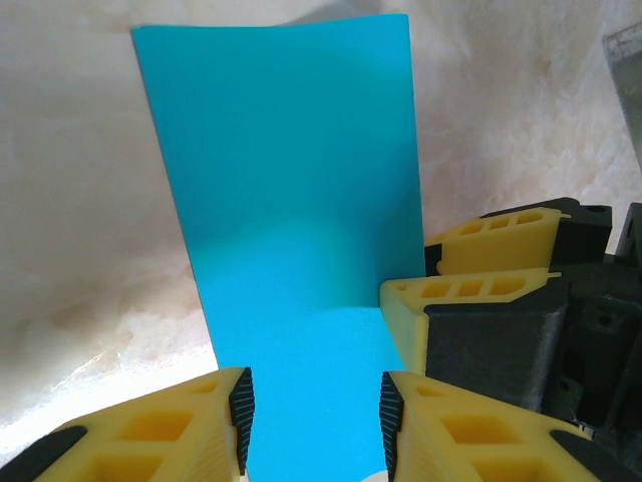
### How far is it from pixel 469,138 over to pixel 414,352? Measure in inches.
4.8 inches

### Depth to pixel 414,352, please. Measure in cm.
13.0 centimeters

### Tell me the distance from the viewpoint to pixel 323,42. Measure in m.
0.134 meters

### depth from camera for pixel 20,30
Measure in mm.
88 millimeters

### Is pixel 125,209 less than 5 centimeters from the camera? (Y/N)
N

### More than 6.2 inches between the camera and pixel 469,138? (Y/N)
Y

